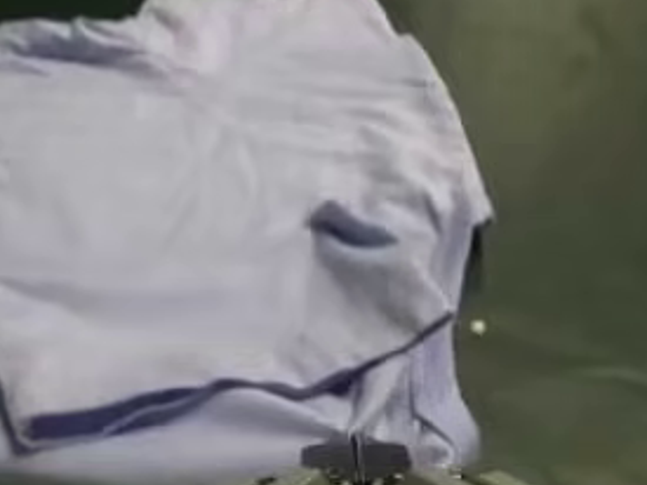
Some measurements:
In this picture, how far from the camera is pixel (19, 253)? Write numbers in words.
thirty-three centimetres
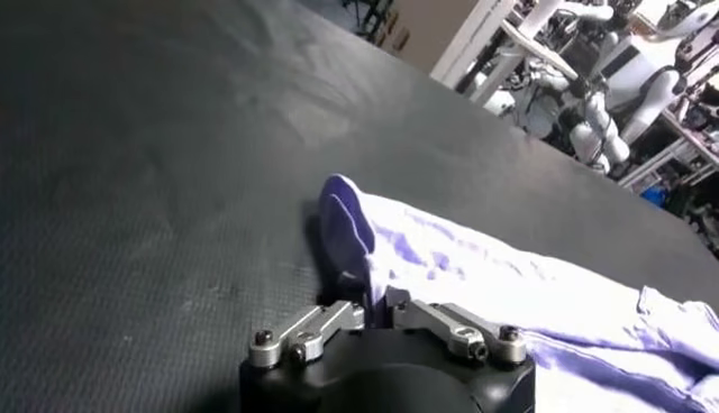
In this picture, how far from the camera is pixel (480, 45)? Write numbers in words.
one hundred twenty centimetres
